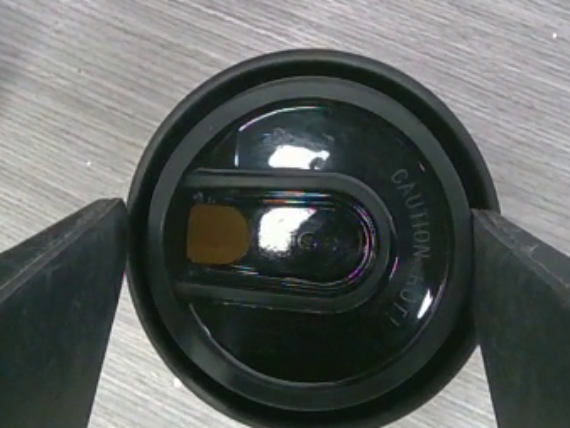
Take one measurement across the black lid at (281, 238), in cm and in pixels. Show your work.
Physical size ≈ 7.6 cm
Edge pixels: (133, 215), (471, 268)
Size in the image = √((471 − 133)² + (268 − 215)²) = 342 px
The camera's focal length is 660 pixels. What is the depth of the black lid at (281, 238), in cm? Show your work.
Depth = focal length × physical size ÷ size in the image = 660 × 7.6 ÷ 342 = 14.7 cm
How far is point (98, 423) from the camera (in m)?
0.262
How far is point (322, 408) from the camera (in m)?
0.140
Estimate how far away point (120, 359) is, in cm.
26.5
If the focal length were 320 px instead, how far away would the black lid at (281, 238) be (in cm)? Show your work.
Depth = focal length × physical size ÷ size in the image = 320 × 7.6 ÷ 342 = 7.1 cm
